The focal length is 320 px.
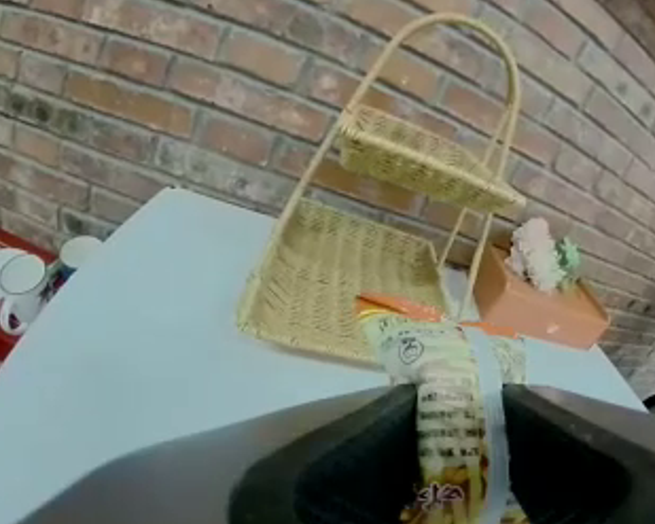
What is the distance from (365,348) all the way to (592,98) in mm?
535

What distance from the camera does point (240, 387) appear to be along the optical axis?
0.937 feet

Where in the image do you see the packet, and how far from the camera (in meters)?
(450, 406), 0.090 meters

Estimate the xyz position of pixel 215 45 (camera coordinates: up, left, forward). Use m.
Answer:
(0.280, 0.170, 0.398)

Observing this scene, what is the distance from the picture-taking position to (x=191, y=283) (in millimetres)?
367

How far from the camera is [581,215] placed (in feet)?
1.601

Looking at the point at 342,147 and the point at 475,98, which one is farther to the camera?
the point at 475,98

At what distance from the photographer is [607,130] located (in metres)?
0.389

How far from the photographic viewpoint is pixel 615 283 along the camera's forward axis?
580 millimetres

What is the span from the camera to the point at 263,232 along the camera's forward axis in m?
0.490

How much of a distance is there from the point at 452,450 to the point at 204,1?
1.736ft

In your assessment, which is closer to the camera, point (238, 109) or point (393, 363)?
point (393, 363)

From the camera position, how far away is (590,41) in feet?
1.038

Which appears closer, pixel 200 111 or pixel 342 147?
pixel 342 147

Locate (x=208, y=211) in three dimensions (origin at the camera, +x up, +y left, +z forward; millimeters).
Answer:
(71, 175, 487)

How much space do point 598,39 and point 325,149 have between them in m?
0.488

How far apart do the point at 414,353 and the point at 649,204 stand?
76.8 centimetres

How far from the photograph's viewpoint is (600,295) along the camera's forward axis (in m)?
0.604
